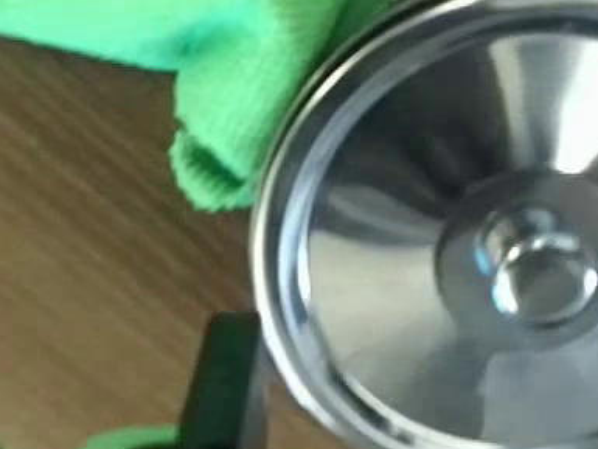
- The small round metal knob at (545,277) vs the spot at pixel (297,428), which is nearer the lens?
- The small round metal knob at (545,277)
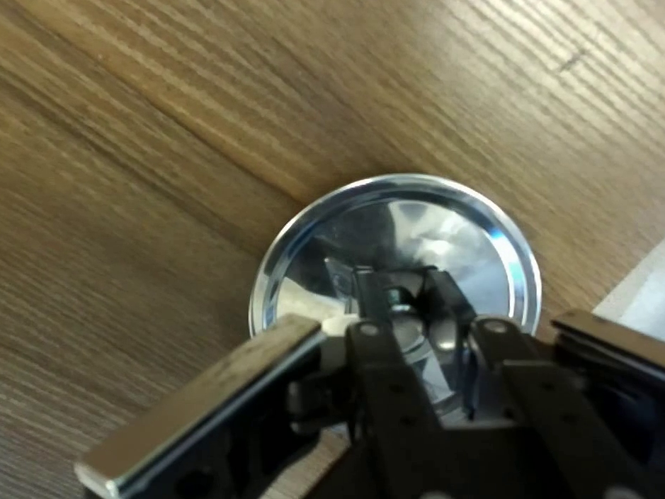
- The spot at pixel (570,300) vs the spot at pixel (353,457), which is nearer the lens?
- The spot at pixel (353,457)
